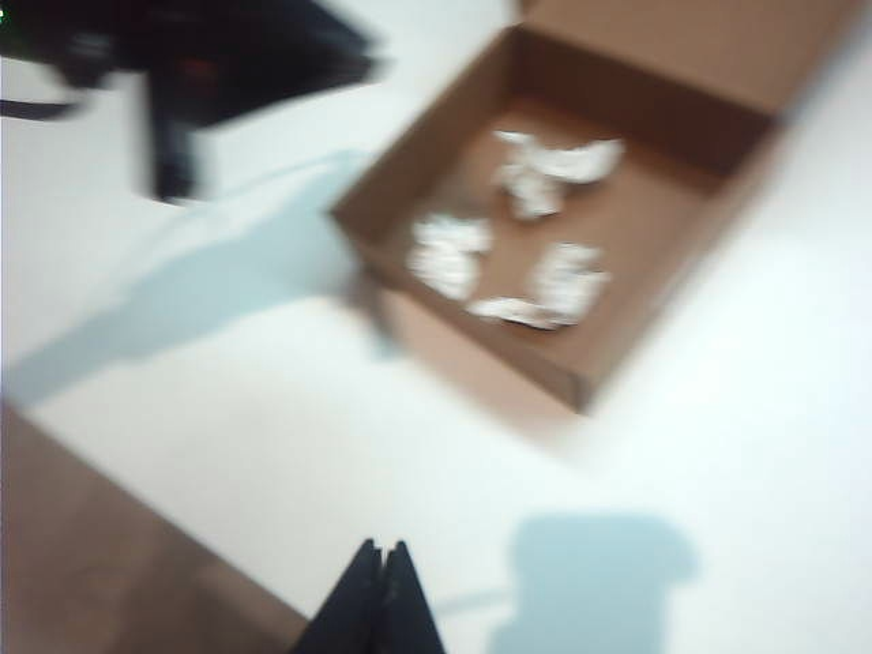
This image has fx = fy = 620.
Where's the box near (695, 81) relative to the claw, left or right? right
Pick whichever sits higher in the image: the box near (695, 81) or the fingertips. the box near (695, 81)
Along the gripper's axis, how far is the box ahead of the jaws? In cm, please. 32.2
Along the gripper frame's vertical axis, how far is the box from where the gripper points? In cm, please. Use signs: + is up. 1.4
